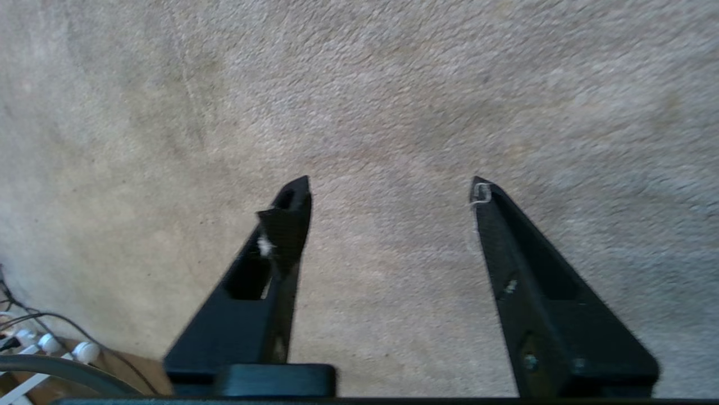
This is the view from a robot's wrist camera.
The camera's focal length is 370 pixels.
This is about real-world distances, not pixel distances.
Please give distance of pixel (x=32, y=82) from pixel (x=434, y=127).
21.7 in
Compute the norm of the vector from pixel (x=652, y=174) to pixel (x=660, y=305).
3.9 in
Looking at this photo, what's the depth of pixel (x=614, y=48)?
8.1 in
In this image, which is closer: pixel (x=87, y=279) or pixel (x=169, y=42)?
Pixel (x=169, y=42)
